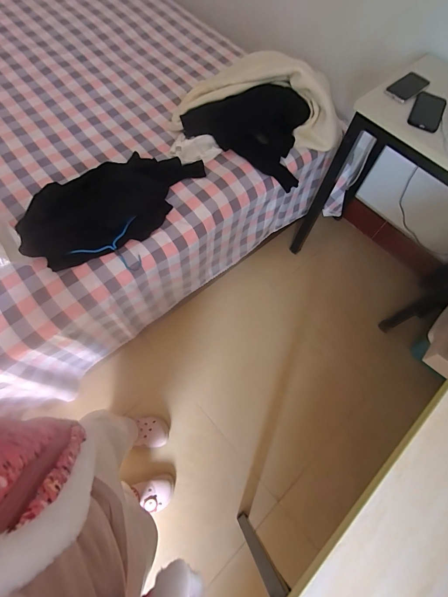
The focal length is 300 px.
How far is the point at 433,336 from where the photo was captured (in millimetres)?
1202

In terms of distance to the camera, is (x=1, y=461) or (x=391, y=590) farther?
(x=391, y=590)

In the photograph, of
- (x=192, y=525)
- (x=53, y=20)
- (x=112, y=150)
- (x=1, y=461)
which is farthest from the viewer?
(x=53, y=20)

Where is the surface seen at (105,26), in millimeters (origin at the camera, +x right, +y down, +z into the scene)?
(-515, -1185, 1315)

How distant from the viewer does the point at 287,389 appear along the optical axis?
1.461 m

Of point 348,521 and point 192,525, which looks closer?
point 348,521

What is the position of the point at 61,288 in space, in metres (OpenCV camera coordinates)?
(-0.421, -0.027, 0.782)

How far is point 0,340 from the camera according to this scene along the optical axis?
0.716 meters

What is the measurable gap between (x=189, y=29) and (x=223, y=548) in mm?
2076

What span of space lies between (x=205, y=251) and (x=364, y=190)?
3.150 ft

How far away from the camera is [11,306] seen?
74.6 cm

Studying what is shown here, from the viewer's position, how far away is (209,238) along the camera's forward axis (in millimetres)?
991

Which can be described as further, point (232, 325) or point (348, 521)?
point (232, 325)

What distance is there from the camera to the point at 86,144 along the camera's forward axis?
102.6cm

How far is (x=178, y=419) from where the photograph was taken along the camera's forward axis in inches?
49.53

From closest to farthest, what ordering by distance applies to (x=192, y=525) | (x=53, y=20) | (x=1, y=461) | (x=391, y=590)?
(x=1, y=461), (x=391, y=590), (x=192, y=525), (x=53, y=20)

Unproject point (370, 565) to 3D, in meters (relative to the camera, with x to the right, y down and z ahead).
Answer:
(0.213, 0.388, 0.437)

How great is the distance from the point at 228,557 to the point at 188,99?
156.5 centimetres

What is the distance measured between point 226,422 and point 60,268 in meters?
0.909

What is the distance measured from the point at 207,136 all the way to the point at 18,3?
1175mm

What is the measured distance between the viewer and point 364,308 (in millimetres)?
1501

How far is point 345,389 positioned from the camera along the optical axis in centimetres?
138.7

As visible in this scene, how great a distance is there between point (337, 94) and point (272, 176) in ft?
2.599
